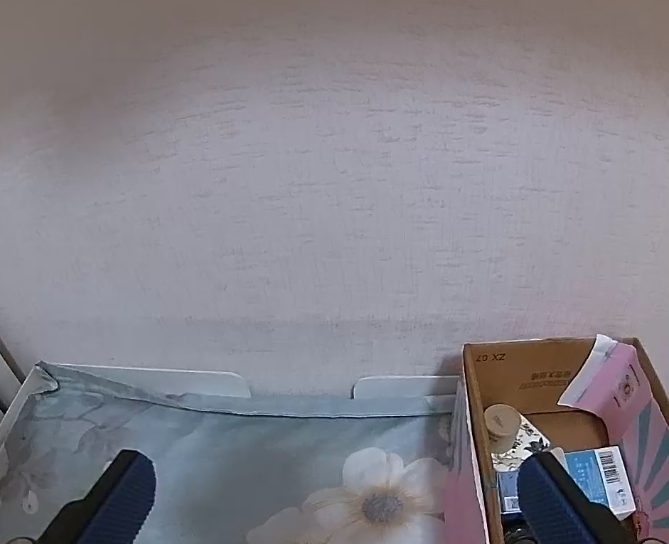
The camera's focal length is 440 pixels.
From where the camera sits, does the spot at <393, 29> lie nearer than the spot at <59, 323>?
Yes

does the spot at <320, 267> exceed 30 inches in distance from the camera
No

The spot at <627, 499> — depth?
About 10.4 inches

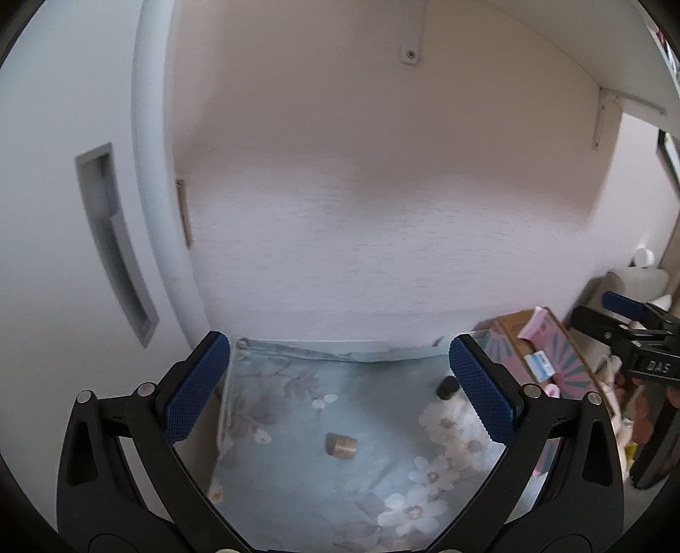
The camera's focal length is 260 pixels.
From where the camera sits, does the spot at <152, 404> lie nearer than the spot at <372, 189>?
Yes

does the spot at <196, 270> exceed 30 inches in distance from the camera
No

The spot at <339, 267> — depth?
About 14.6 inches

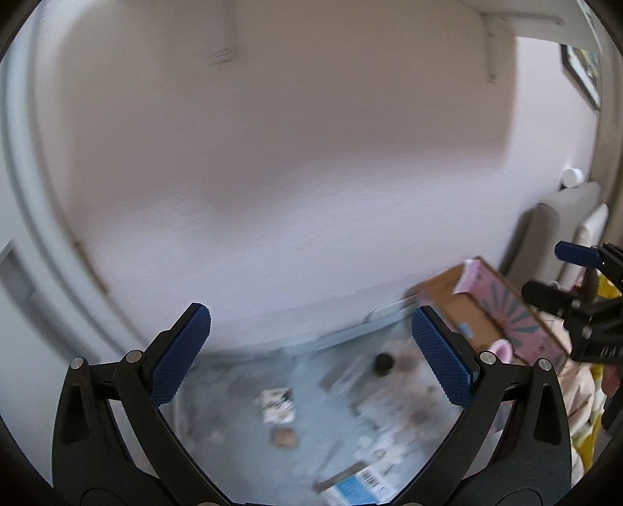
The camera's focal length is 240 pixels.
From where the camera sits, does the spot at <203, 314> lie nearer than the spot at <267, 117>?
Yes

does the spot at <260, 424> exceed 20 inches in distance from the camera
No

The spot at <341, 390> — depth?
About 14.8 inches

